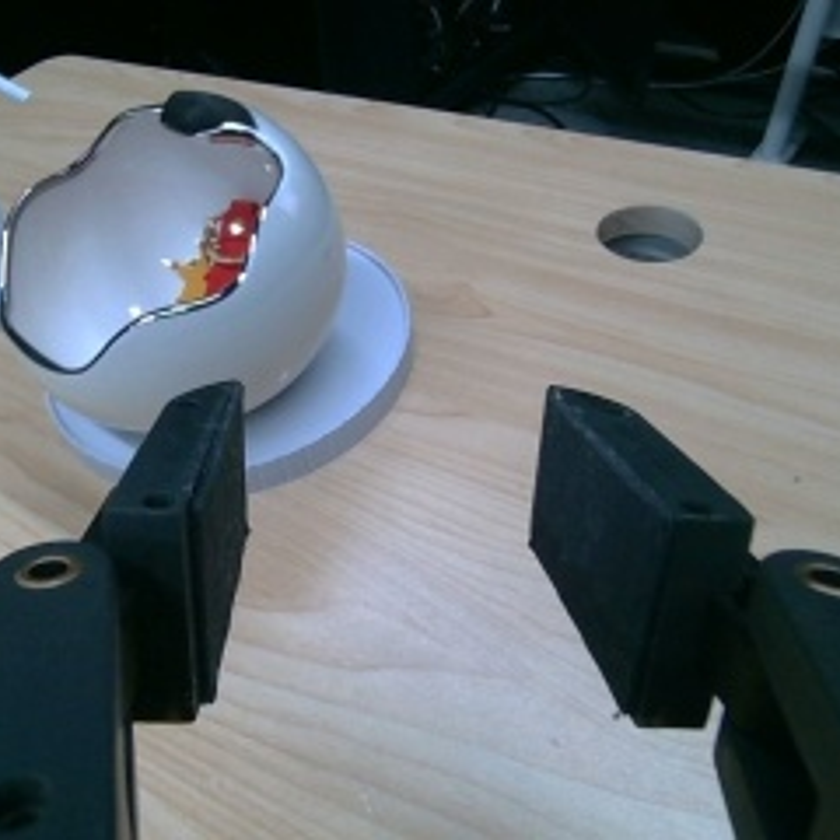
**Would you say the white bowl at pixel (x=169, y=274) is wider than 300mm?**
no

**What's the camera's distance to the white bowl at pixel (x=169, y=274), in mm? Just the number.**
348

